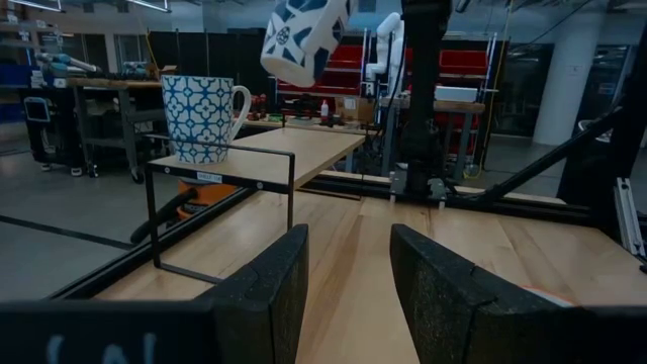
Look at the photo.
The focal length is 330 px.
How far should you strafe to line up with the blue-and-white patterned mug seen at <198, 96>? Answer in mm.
160 mm left.
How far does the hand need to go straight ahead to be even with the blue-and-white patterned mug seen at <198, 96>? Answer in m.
0.297 m.
